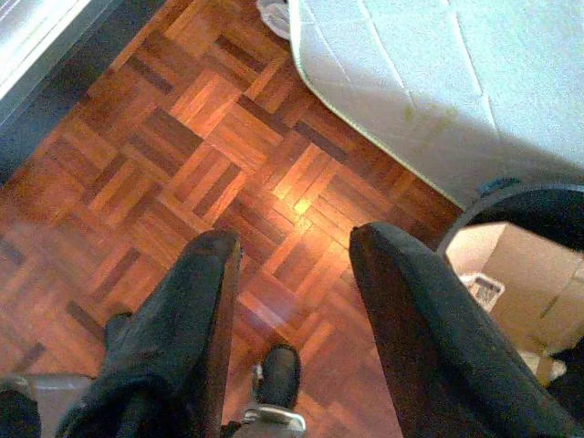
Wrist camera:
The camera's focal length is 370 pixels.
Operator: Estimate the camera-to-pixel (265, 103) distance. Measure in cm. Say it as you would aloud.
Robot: Seventy-five centimetres.
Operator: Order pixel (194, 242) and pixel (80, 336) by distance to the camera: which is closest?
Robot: Pixel (194, 242).
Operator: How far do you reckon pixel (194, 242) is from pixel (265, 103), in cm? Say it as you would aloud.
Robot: Seventy centimetres.
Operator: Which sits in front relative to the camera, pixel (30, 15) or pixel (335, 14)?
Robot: Pixel (335, 14).
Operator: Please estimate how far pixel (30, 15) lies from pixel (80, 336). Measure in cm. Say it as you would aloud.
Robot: Sixty centimetres.
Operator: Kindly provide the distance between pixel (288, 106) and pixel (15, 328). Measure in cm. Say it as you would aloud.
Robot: Seventy centimetres.
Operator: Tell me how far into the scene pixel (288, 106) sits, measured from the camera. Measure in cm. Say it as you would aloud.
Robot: Seventy-four centimetres.
